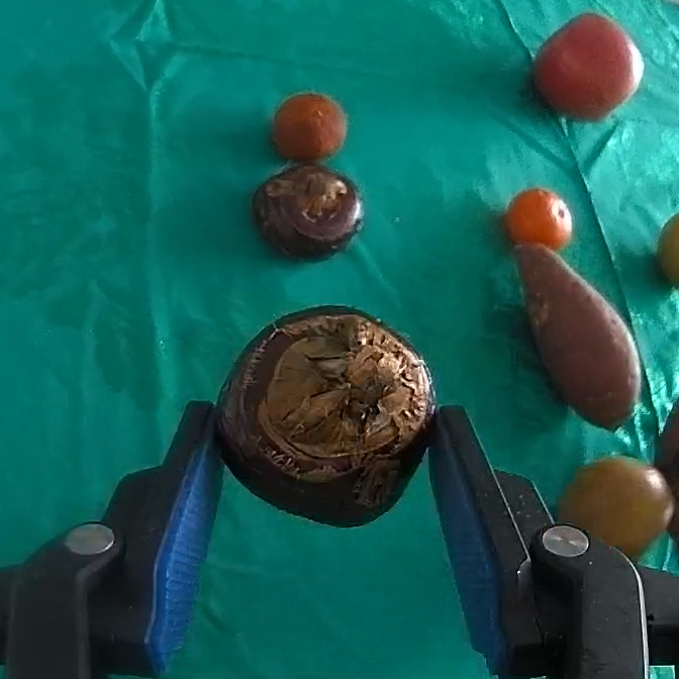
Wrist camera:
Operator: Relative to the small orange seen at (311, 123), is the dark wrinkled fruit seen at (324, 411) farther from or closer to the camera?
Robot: closer
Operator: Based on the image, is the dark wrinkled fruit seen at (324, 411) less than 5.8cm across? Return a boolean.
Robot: True
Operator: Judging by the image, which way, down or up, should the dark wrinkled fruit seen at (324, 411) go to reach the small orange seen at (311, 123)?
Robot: up
